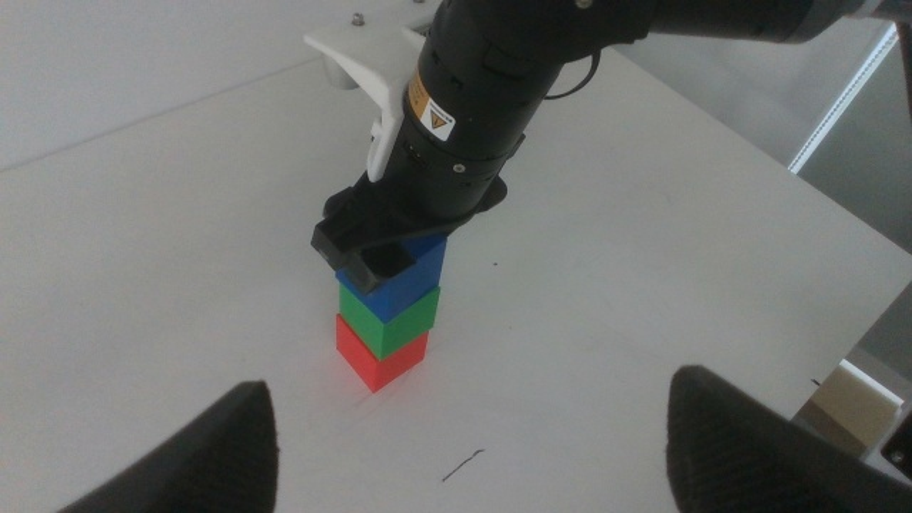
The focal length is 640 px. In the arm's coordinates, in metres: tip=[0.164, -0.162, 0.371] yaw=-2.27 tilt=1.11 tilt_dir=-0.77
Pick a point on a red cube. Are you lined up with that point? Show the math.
Red cube: at (398, 364)
Spot straight below the gripper: below the picture
Offset right in the picture ≈ -0.014 m
Offset up in the picture ≈ 0.206 m
Picture right, in the arm's axes = (cos(yaw), sin(yaw)) = (cos(-2.27), sin(-2.27)) = (-0.644, -0.765)
Picture up, in the arm's axes = (-sin(yaw), cos(yaw)) = (0.765, -0.644)
Move = offset right * picture right + offset up * picture up = -0.014 * (-0.644, -0.765) + 0.206 * (0.765, -0.644) = (0.167, -0.122) m
Goal = tip + move = (0.164, -0.162) + (0.167, -0.122) = (0.331, -0.284) m
Distance to move = sqrt(0.167^2 + (-0.122)^2) = 0.207 m
Lined up (within 0.02 m)? 0.207 >= 0.02, so no
